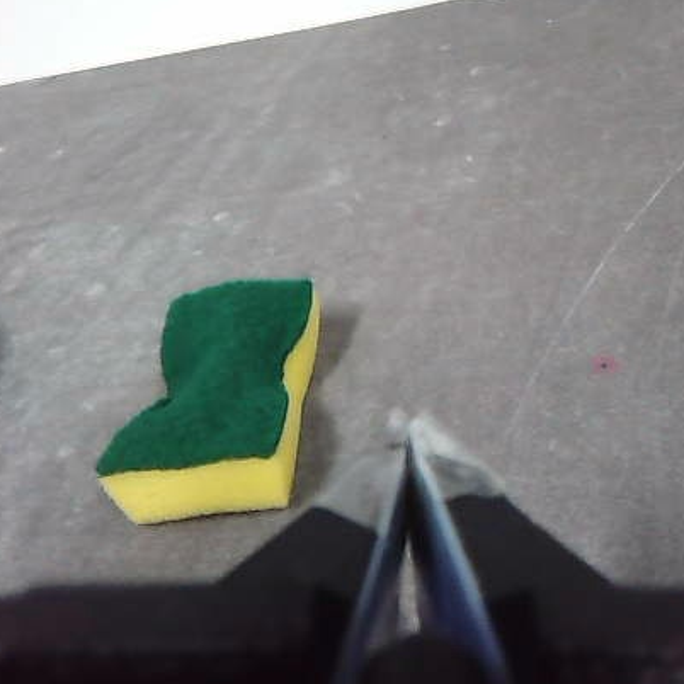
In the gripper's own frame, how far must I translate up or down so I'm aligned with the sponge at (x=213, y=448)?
down: 7.4 centimetres
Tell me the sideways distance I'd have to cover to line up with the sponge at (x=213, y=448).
left: 6.7 centimetres
